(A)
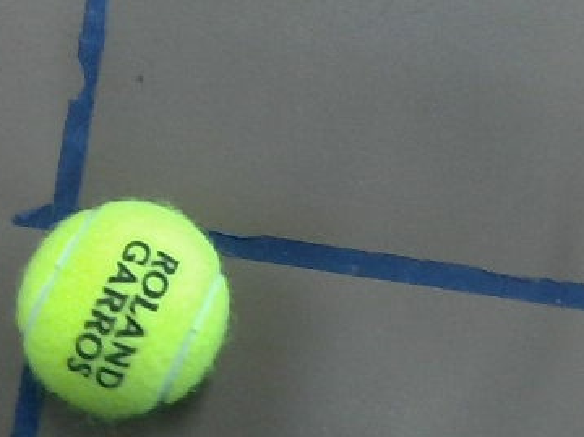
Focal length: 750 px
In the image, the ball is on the left.
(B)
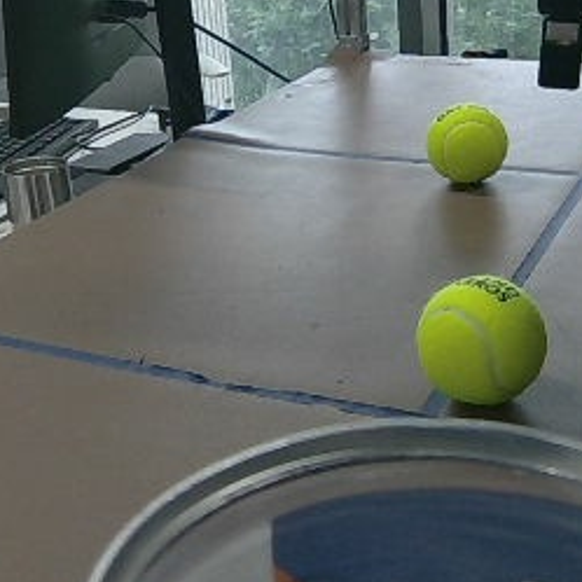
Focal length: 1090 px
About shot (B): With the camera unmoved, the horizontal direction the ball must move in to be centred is left.
